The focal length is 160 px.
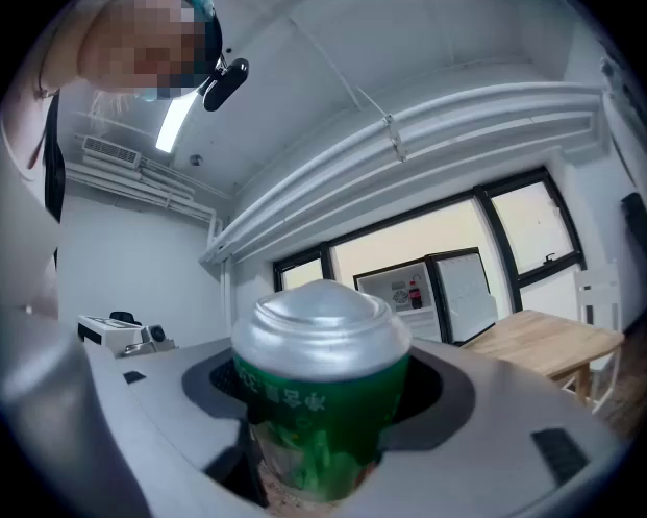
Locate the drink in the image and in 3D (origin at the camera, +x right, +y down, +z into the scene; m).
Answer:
(319,396), at (-0.002, 0.061, 0.057)

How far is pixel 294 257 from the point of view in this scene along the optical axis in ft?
7.009

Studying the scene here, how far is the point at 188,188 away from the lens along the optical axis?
78.80 inches

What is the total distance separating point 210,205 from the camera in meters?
2.407

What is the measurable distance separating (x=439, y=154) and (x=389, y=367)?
159.9 cm

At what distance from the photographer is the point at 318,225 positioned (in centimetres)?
163.9

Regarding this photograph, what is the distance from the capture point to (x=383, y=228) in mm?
1567

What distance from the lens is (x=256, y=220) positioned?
167.7 centimetres

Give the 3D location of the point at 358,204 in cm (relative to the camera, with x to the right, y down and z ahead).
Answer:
(33.1, -50.8, 140.8)

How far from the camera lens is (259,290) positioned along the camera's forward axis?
2.013m

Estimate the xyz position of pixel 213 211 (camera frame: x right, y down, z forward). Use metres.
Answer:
(-1.885, -0.815, 2.315)

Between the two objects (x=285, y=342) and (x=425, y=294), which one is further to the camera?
(x=425, y=294)

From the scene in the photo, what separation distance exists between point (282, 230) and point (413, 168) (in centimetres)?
156.1

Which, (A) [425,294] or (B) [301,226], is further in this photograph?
(B) [301,226]

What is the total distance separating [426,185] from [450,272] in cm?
84.8

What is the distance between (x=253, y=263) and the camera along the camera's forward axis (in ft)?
7.275

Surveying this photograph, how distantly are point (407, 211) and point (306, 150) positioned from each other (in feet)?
4.822

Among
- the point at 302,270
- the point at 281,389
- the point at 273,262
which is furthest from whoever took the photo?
the point at 273,262
